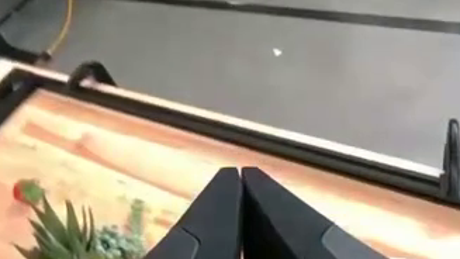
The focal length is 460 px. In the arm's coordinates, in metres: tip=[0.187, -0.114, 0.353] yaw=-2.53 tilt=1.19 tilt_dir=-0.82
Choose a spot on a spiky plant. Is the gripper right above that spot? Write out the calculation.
Spiky plant: pixel (72, 237)
Going straight down, the gripper lands: below the picture
Gap right in the picture ≈ -0.245 m
Gap up in the picture ≈ 0.183 m
Picture right, in the arm's axes = (cos(yaw), sin(yaw)) = (cos(-2.53), sin(-2.53)) = (-0.819, -0.574)
Picture up, in the arm's axes = (-sin(yaw), cos(yaw)) = (0.574, -0.819)
Move = gap right * picture right + gap up * picture up = -0.245 * (-0.819, -0.574) + 0.183 * (0.574, -0.819) = (0.306, -0.009) m
Goal = tip + move = (0.187, -0.114) + (0.306, -0.009) = (0.493, -0.123) m
Length of the move = sqrt(0.306^2 + (-0.009)^2) = 0.306 m
Lined up (within 0.02 m)? 0.306 >= 0.02, so no
